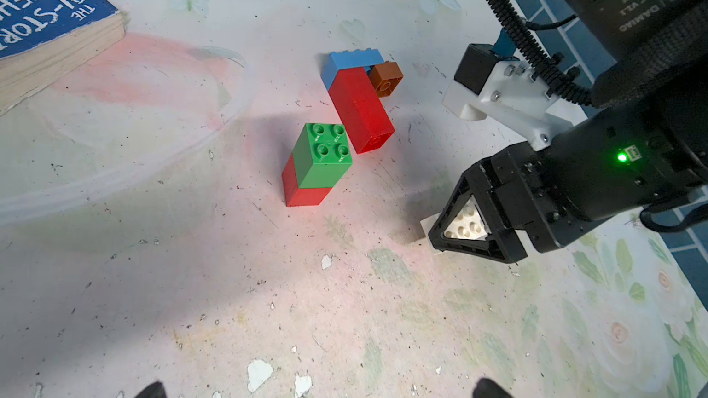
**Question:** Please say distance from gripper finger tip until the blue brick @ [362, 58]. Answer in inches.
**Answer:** 12.4

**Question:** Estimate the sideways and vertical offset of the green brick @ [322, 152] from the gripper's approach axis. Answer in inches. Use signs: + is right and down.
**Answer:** [0.1, -0.8]

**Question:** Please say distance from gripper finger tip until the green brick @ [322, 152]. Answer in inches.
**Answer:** 6.1

